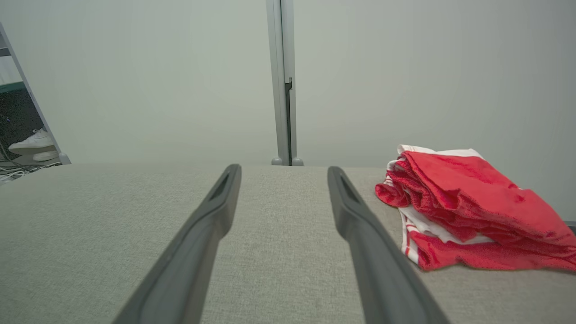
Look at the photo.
Query: Estimate the true distance between pixel 420,195 and pixel 327,16. Report lengths in cm. No need to be exact. Say it as you would aloud.
Result: Fifty-one centimetres
Query: What is the depth value of pixel 341,296? Report lengths in cm. No need to be exact. Say it as you would aloud.
Result: Twenty centimetres
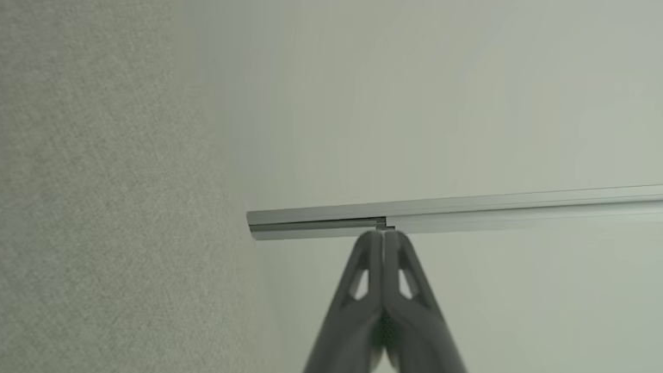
Query: Estimate the true distance between pixel 139,184 and pixel 554,118. Report lengths in cm. No need to be exact. Say it as you would aloud.
Result: Sixty centimetres
Query: What is the depth value of pixel 554,118? Report lengths in cm. No need to be exact. Say it as you would aloud.
Result: Sixty-three centimetres
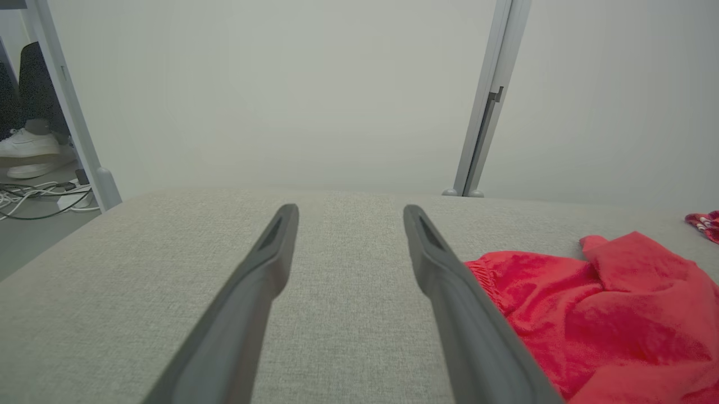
Query: Estimate the true distance between pixel 515,22 and pixel 62,215. Report lengths in cm. No need to be exact. Say it as you would aloud.
Result: One hundred sixty-one centimetres
Query: What is the depth value of pixel 200,33? Report lengths in cm. No need to be exact. Say it as you would aloud.
Result: Sixty centimetres
